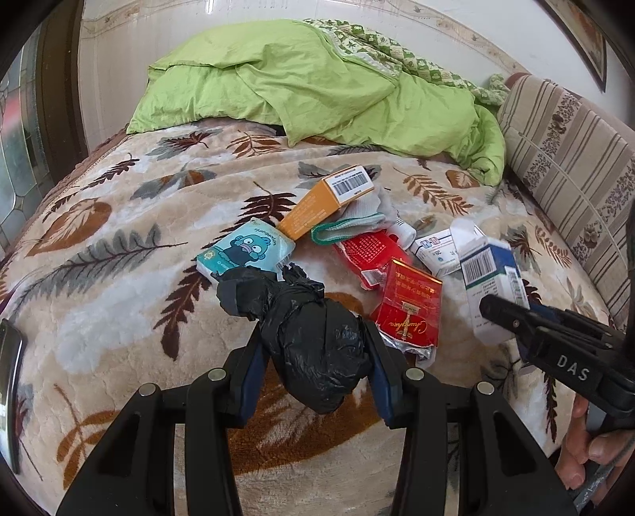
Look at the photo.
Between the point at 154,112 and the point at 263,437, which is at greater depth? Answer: point at 154,112
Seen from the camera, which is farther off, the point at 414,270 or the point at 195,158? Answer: point at 195,158
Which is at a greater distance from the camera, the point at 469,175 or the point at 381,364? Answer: point at 469,175
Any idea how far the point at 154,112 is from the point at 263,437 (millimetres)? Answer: 683
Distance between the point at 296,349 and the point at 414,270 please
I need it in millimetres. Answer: 154
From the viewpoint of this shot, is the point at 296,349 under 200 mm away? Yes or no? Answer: Yes.
